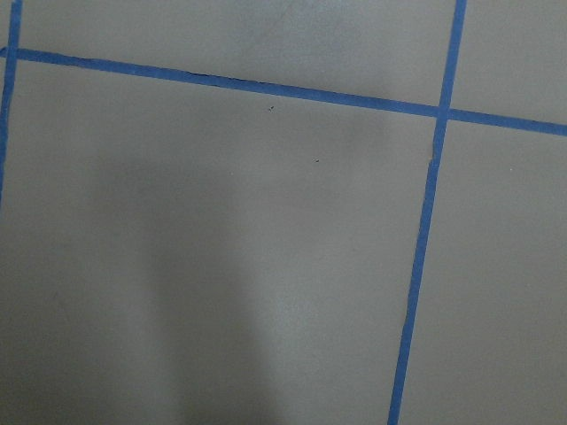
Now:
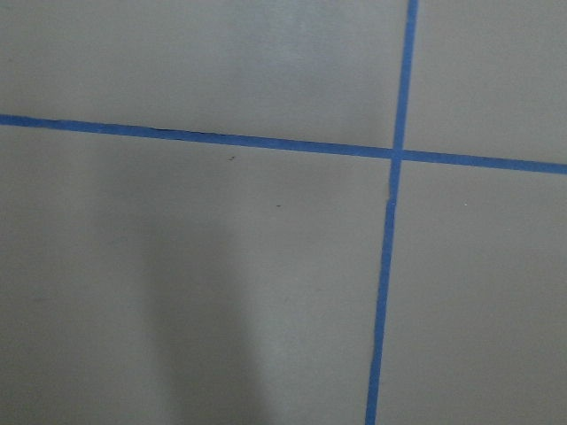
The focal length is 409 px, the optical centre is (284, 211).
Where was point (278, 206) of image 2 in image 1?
[316, 161]
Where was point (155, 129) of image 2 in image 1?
[191, 74]
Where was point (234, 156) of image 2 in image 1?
[273, 106]
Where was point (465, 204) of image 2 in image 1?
[510, 168]
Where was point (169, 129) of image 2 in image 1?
[206, 74]
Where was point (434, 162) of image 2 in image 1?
[481, 123]
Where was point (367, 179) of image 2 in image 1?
[410, 137]
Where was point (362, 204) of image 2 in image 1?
[404, 164]
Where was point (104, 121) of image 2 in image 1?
[137, 62]
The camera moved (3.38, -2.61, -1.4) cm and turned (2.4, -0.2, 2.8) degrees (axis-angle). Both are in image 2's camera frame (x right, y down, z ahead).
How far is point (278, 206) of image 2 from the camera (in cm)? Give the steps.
Same point in image 1: (316, 161)
Lens distortion: small
Without the rotation = (316, 161) rotated by (-2.4, 0.2, -2.8) degrees = (315, 177)
Parallax in x = 315 - 278 = 37 px
Pixels from centre = 315 - 284 = 31 px
Depth = (focal length × move right - pixels from centre × move ahead) / parallax = (409 × 3.38 - 31 × (-1.4)) / 37 = (1382.42 - (-43.4)) / 37 = 1425.82 / 37 = 38.5 cm
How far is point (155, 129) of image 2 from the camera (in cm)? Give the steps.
Same point in image 1: (191, 74)
Lens distortion: small
Without the rotation = (191, 74) rotated by (-2.4, 0.2, -2.8) degrees = (188, 97)
Parallax in x = 188 - 155 = 33 px
Pixels from centre = 188 - 284 = -96 px
Depth = (focal length × move right - pixels from centre × move ahead) / parallax = (409 × 3.38 - (-96) × (-1.4)) / 33 = (1382.42 - 134.4) / 33 = 1248.02 / 33 = 37.8 cm
